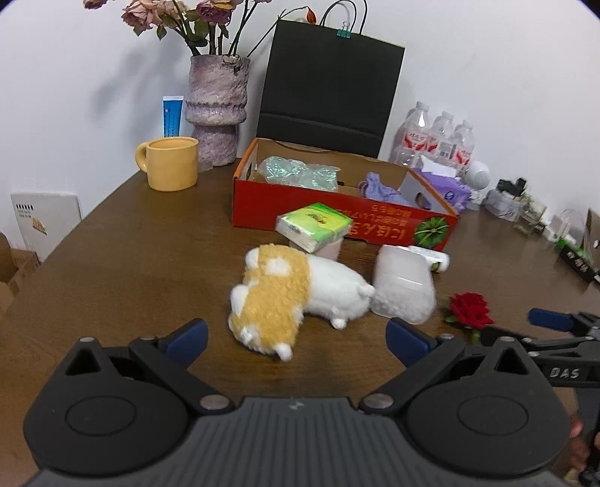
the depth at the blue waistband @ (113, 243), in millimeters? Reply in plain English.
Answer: I don't see the blue waistband anywhere in the frame.
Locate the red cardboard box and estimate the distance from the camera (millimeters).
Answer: (281, 198), 350 millimeters
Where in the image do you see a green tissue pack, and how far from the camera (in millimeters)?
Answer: (313, 224), 270 millimeters
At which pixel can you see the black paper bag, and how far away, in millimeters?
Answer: (330, 85), 468 millimeters
